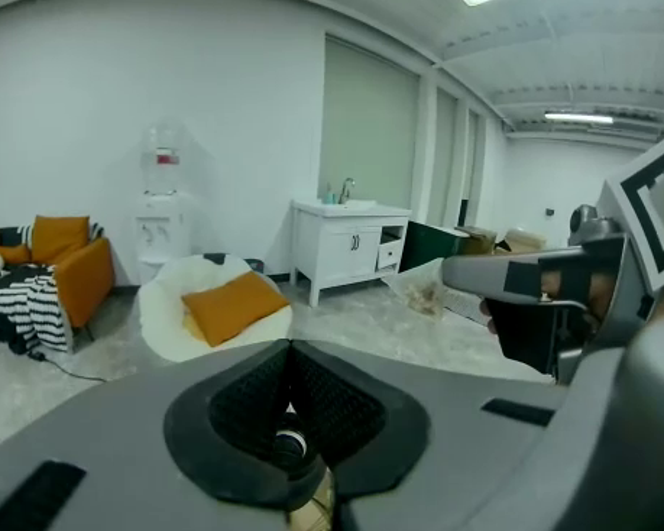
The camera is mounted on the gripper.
**If I'm looking through this camera, how far away is point (x=277, y=259)? Reply in plain English.**
Maybe 1.99 meters.

**How far away does the white round chair near (x=171, y=300) sit from the point where this was shot? Reply in plain English.**
1.00 meters or so.

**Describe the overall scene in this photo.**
A robot or hand-held gripper looks out over a bright room with white walls and a pale grey floor. There is an orange sofa with a striped blanket, a water dispenser, a round white chair with an orange cushion, and a white sink cabinet. Boxes and other items are gathered towards the right.

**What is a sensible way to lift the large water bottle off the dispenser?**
Use both hands and keep it upright.

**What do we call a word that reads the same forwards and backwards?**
A word that reads the same in both directions is called a palindrome.

**For this image, determine the depth of the white cabinet near (x=347, y=248). Reply in plain English.**
Somewhere near 1.76 meters.

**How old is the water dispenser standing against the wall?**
Can't tell from the photo.

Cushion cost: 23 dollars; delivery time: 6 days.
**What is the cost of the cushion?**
The cushion costs 23 dollars.

**Range to point (x=281, y=278)? Reply in plain English.**
It's roughly 2.09 meters from the lens.

